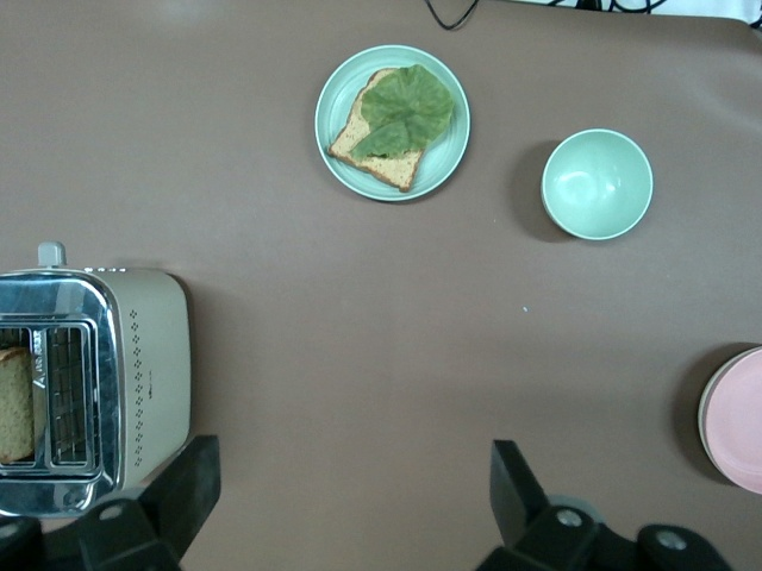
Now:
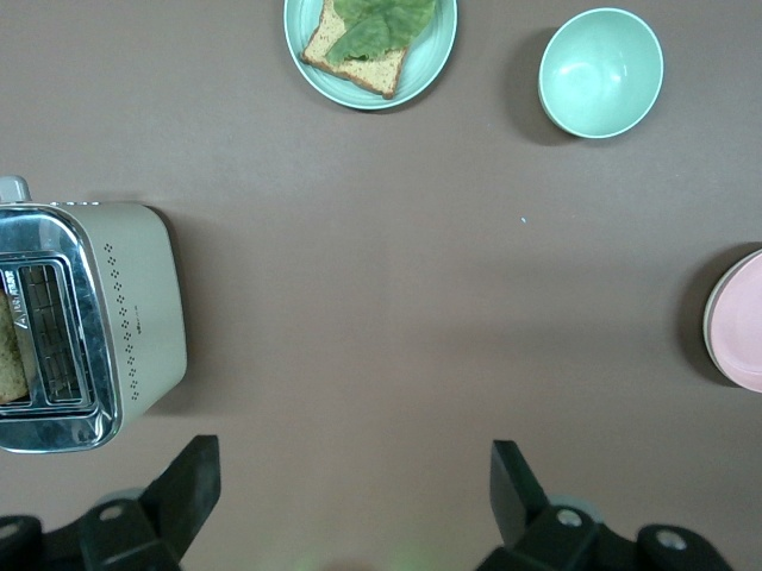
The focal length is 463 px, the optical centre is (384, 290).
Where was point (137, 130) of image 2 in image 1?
[169, 204]
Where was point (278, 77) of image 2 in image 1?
[304, 167]
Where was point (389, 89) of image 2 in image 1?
[406, 184]
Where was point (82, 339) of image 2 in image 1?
[97, 402]
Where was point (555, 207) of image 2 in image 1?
[555, 299]
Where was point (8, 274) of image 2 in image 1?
[36, 334]
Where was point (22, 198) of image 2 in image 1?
[58, 262]
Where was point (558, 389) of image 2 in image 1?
[557, 478]
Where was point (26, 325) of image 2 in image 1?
[44, 384]
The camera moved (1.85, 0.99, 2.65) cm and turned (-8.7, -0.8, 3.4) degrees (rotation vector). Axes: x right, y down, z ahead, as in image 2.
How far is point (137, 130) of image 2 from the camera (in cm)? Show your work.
In image 1: (169, 204)
Lens distortion: small
Corrected for the turn = (169, 204) rotated by (8.7, 0.8, -3.4) degrees = (162, 143)
Disparity in x = 162 − 137 = 25 px
Pixels from centre = 162 − 384 = -222 px
Depth = (focal length × move right − pixels from centre × move ahead) ÷ disparity = (463 × 1.85 − (-222) × 2.65) ÷ 25 = (856.55 − (-588.3)) ÷ 25 = 1444.85 ÷ 25 = 57.8 cm
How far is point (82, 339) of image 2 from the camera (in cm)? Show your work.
In image 1: (97, 402)
Lens distortion: small
Corrected for the turn = (97, 402) rotated by (8.7, 0.8, -3.4) degrees = (118, 345)
Disparity in x = 118 − 82 = 36 px
Pixels from centre = 118 − 384 = -266 px
Depth = (focal length × move right − pixels from centre × move ahead) ÷ disparity = (463 × 1.85 − (-266) × 2.65) ÷ 36 = (856.55 − (-704.9)) ÷ 36 = 1561.45 ÷ 36 = 43.4 cm
